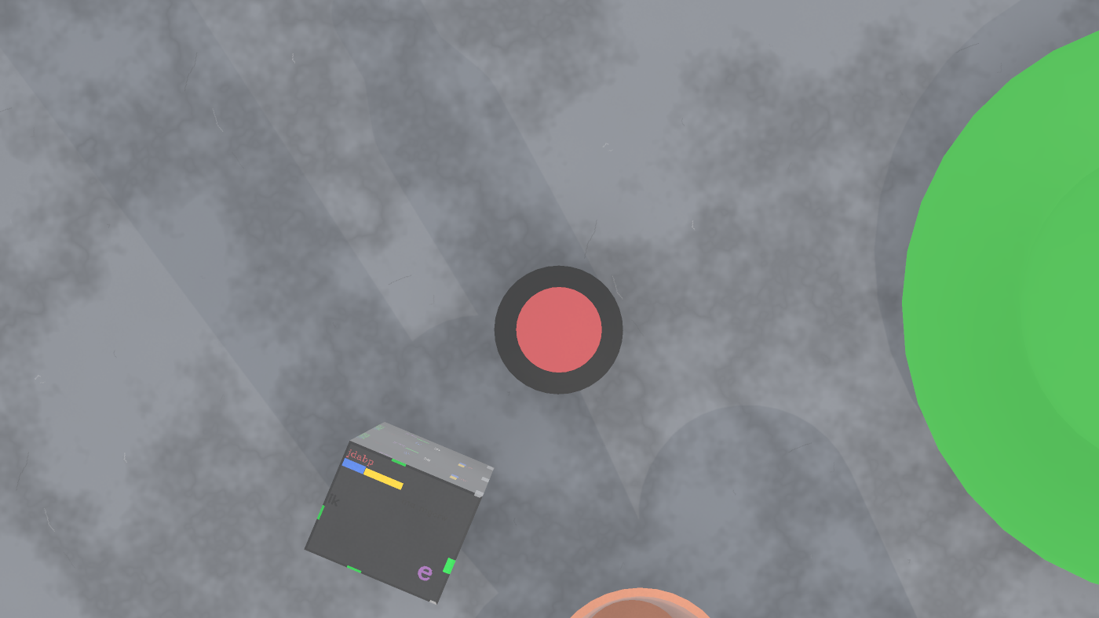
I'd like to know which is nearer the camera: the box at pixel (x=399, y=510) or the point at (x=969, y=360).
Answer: Pretty sure it's the box at pixel (x=399, y=510).
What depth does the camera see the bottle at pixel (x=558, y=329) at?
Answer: Somewhere near 942mm.
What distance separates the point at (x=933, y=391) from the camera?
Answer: Roughly 1029mm from the viewpoint.
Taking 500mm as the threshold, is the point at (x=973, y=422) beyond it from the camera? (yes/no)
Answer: yes
